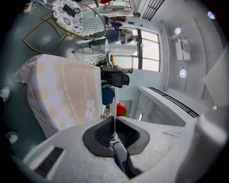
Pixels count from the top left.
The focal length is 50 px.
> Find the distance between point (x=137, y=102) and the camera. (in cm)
about 417.2 centimeters
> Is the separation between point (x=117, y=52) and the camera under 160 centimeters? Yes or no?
no
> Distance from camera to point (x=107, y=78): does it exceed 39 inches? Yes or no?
yes
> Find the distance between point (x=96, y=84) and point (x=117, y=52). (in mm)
about 3320 millimeters
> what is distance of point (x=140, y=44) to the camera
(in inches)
about 122.5 inches
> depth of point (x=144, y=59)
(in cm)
about 355.2 centimeters
